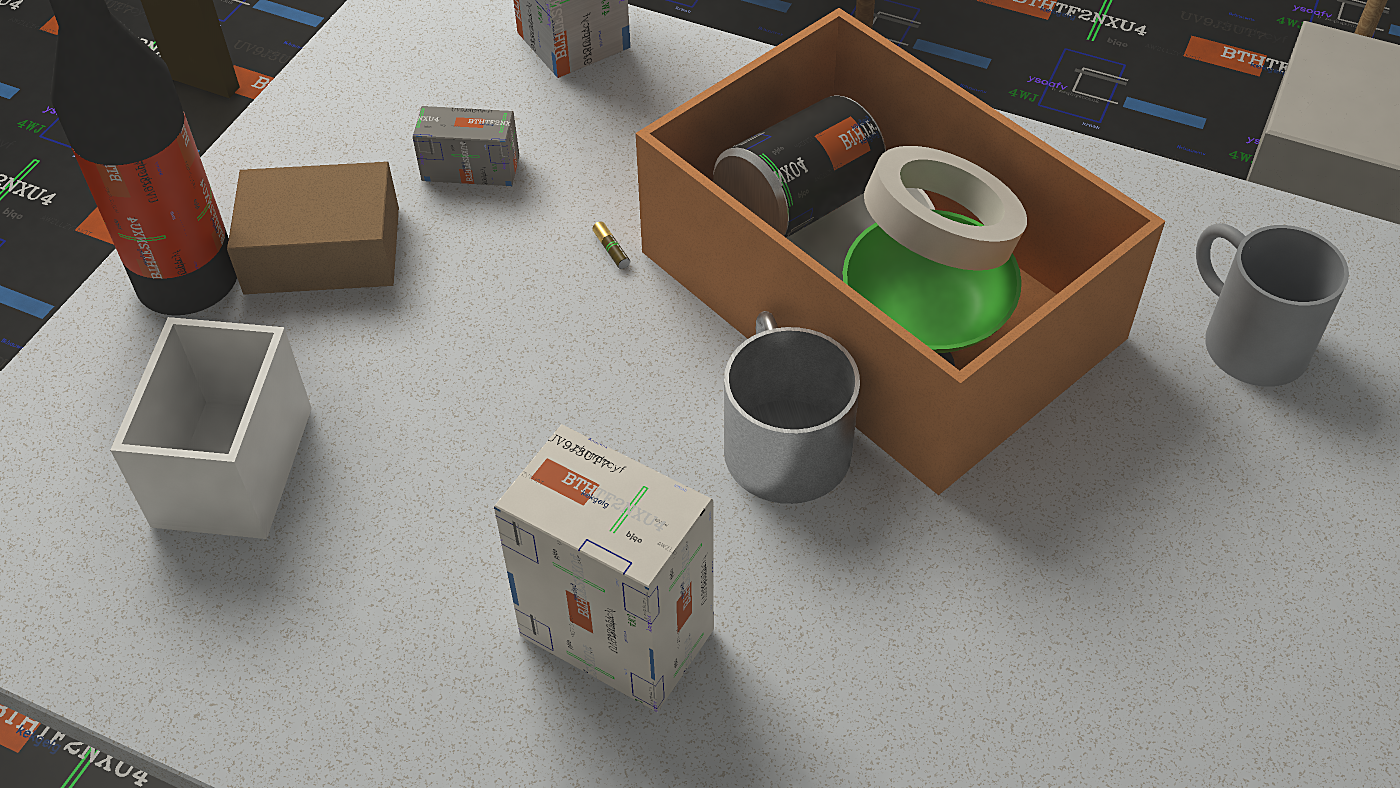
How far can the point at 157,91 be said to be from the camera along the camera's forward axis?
1.01 meters

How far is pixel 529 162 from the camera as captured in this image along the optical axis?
1236mm

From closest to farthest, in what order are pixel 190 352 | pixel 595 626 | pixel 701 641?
pixel 595 626 → pixel 701 641 → pixel 190 352

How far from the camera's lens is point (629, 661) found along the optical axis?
910 mm

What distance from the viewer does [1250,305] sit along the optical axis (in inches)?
41.12

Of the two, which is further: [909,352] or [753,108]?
[753,108]

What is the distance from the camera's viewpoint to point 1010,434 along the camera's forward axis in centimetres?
106.5

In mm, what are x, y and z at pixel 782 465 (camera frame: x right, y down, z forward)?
(53, 46, 1001)

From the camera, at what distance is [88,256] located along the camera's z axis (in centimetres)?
239.8

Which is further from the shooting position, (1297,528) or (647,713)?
(1297,528)

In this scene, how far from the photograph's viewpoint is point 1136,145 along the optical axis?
2.53 metres

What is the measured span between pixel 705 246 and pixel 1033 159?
0.769 feet

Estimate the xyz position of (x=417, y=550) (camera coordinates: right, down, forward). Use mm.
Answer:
(-183, 102, 1015)

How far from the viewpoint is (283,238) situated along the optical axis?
3.669 feet

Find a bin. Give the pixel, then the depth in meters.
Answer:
[206, 416], 1.080 meters

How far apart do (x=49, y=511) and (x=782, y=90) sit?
59.3 cm

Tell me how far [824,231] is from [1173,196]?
275mm

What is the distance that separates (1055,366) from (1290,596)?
0.21m
